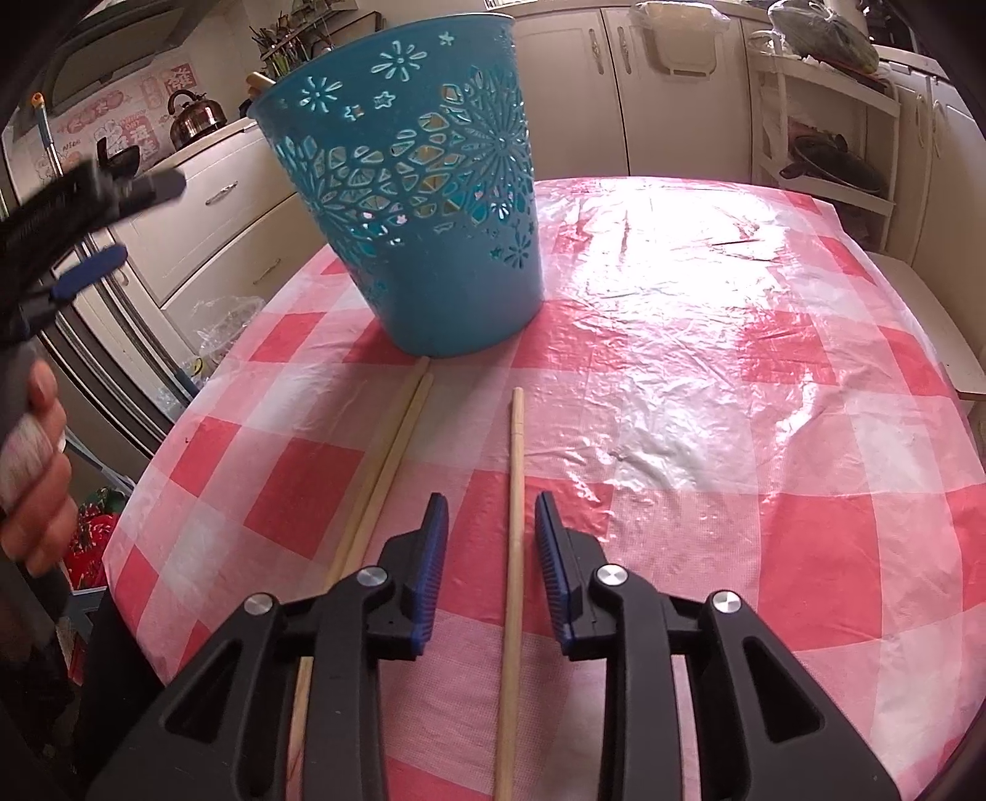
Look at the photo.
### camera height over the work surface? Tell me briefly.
The lens's height over the work surface is 12.3 centimeters.

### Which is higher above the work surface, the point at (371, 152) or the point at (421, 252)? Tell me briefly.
Of the point at (371, 152) and the point at (421, 252), the point at (371, 152) is higher.

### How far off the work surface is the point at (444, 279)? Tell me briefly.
Measured up from the work surface, the point at (444, 279) is at 4.5 centimeters.

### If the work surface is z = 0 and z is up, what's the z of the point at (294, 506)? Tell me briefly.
The point at (294, 506) is 0.0 centimeters above the work surface.

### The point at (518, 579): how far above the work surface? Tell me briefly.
Relative to the work surface, the height of the point at (518, 579) is 0.0 centimeters.

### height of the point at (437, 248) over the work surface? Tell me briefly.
The point at (437, 248) is 6.2 centimeters above the work surface.

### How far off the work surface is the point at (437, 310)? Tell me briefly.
The point at (437, 310) is 3.0 centimeters above the work surface.

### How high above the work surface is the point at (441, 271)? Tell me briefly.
The point at (441, 271) is 5.0 centimeters above the work surface.

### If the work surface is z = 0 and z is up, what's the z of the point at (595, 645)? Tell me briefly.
Measured up from the work surface, the point at (595, 645) is at 4.0 centimeters.

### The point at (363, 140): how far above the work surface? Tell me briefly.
The point at (363, 140) is 11.7 centimeters above the work surface.

